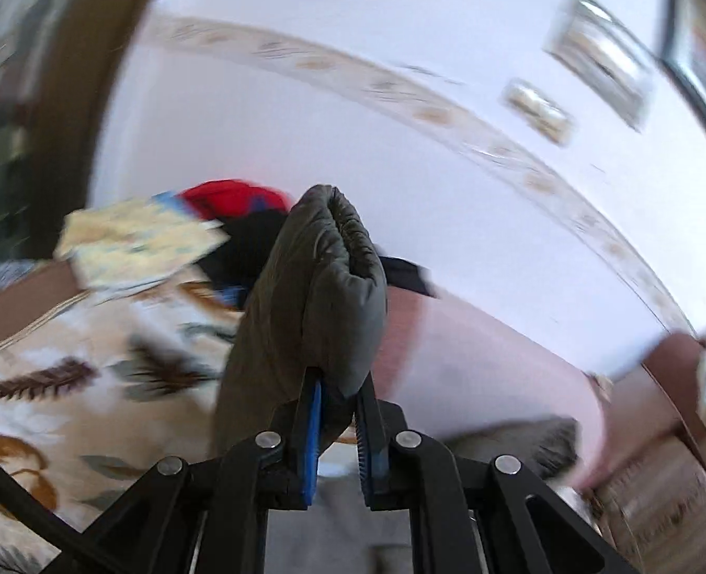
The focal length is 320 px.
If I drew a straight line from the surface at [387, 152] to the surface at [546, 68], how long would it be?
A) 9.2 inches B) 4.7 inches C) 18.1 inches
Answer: C
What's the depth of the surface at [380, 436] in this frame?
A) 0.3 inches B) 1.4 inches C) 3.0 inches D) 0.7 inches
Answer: C
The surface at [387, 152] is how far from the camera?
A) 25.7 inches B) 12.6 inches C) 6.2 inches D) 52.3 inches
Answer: A
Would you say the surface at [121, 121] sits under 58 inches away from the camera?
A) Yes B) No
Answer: A
